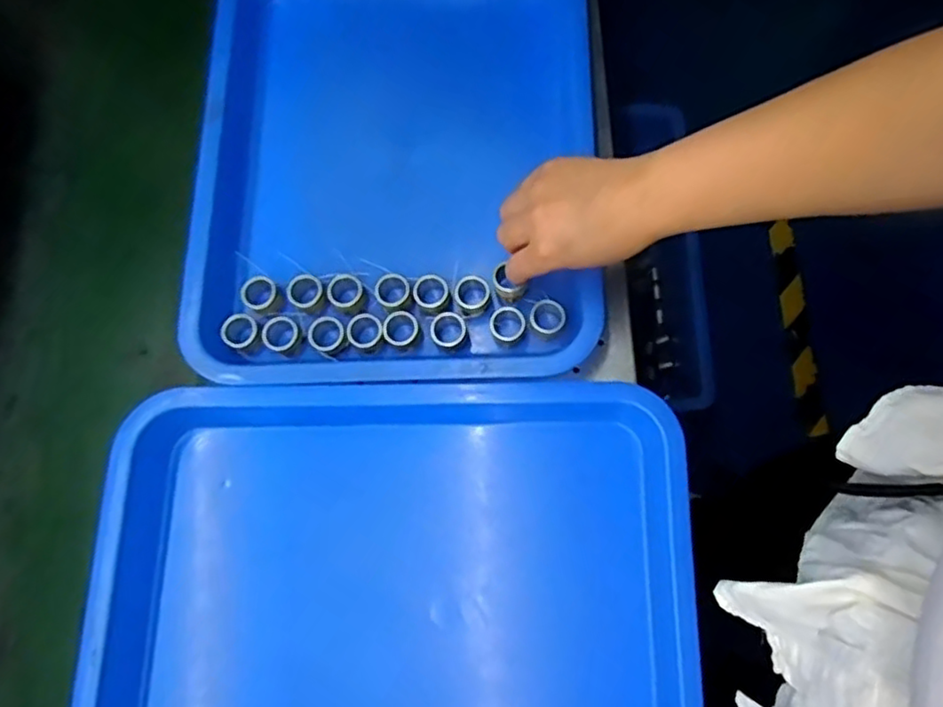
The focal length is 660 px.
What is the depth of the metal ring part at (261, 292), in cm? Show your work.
Opposite edges: (240, 295), (282, 295)
Actual size ≈ 3.1 cm
Size in pixels = 282 - 240 = 42 px
Depth = focal length × actual size / size in pixels = 660 × 3.1 / 42 = 48.7 cm
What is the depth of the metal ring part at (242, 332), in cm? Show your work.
Opposite edges: (219, 332), (260, 332)
Actual size ≈ 3.0 cm
Size in pixels = 260 - 219 = 41 px
Depth = focal length × actual size / size in pixels = 660 × 3.0 / 41 = 48.3 cm
